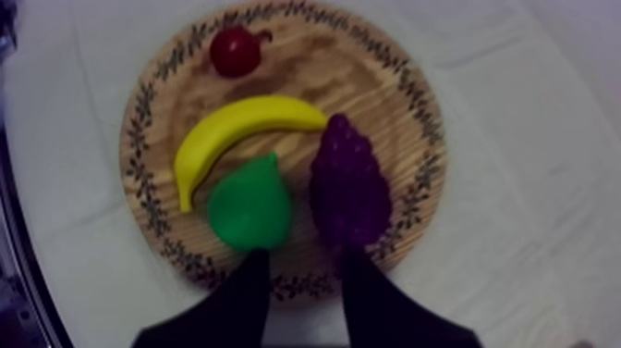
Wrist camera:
<question>What's the distance from my viewpoint to point [590, 75] (inches)? A rough figure will do. Just the number.</question>
<answer>15</answer>
<question>i need the depth for point [385, 37]
(Unit: inches) A rough figure will do. Just the number.</question>
<answer>14</answer>
<question>How far is point [434, 43] from me, looking through this camera (inches)? A rough figure will do. Just the number.</question>
<answer>14</answer>
<question>Estimate depth: point [123, 71]. (Unit: inches) A rough figure will do. Just the number.</question>
<answer>12</answer>
<question>How far off is point [88, 56] from whoever took this picture (inches)? A rough figure will do. Just the number.</question>
<answer>12</answer>
<question>Give an estimate of the distance between point [434, 43] and point [385, 37]. (Unit: inches) A rough figure will do. Just the number.</question>
<answer>2</answer>
<question>At what distance from the camera does point [394, 199] appear (inches)? A rough figure will do. Just the number.</question>
<answer>12</answer>
